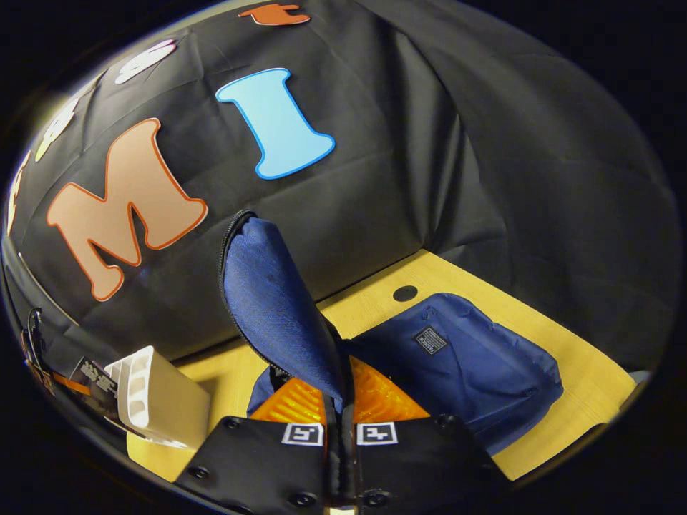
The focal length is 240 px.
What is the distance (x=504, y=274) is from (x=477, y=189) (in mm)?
294

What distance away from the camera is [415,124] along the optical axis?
41.6 cm

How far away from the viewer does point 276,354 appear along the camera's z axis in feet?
0.279

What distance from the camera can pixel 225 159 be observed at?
316 mm

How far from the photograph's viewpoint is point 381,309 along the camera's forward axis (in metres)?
0.468

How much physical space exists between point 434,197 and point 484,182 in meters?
0.158

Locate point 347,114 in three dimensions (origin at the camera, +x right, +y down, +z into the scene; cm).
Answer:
(0.8, -30.8, 35.4)

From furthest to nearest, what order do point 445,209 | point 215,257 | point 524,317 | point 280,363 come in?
point 445,209 → point 215,257 → point 524,317 → point 280,363

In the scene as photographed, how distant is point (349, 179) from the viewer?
0.419 metres

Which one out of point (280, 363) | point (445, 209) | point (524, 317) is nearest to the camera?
point (280, 363)

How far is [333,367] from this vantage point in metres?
0.087

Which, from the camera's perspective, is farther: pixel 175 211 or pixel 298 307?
pixel 175 211

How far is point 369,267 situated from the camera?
21.65 inches

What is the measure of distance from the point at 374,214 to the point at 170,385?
59.7 centimetres

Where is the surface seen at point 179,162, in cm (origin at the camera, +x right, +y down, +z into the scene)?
(-27.7, -18.7, 28.1)

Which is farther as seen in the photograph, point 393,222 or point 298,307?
point 393,222

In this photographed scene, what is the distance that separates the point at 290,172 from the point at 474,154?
46.7 cm

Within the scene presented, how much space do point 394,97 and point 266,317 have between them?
1.732ft

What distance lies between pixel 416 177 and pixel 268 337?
1.669ft

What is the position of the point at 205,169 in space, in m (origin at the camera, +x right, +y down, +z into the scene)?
(-0.235, -0.171, 0.309)

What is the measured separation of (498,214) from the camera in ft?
1.670

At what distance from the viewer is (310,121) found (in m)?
0.338

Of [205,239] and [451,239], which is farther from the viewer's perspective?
[451,239]
